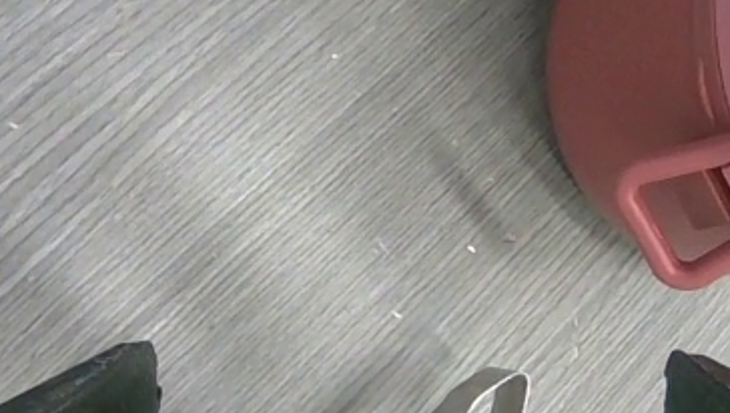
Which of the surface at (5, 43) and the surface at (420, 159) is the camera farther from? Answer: The surface at (420, 159).
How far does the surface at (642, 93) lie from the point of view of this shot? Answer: About 24.0 cm.
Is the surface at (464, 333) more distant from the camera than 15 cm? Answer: Yes.
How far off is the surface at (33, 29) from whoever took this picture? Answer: About 25.2 cm.
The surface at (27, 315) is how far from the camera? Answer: About 24.9 cm.
